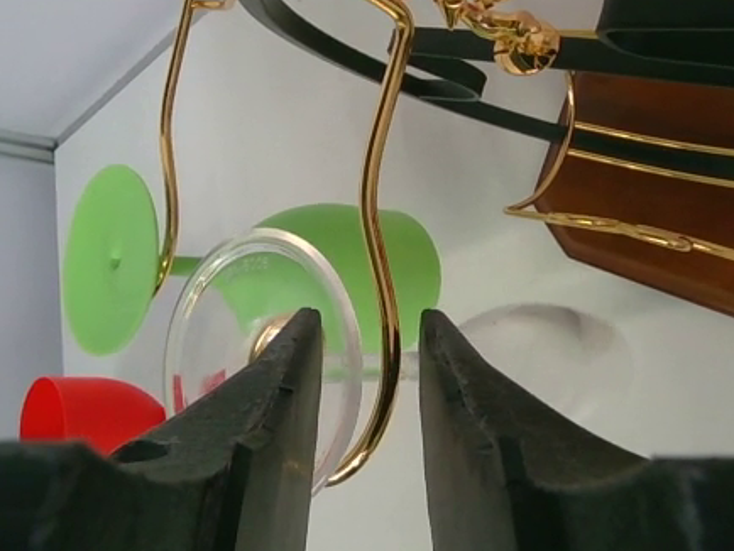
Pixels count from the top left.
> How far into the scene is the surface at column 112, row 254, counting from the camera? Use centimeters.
26.4cm
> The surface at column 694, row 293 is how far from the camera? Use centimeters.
34.7cm
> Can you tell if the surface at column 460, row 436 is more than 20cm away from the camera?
no
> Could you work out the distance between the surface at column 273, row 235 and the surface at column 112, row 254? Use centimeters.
12.8cm
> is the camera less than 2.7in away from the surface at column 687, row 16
no
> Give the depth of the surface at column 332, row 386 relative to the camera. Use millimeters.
152mm
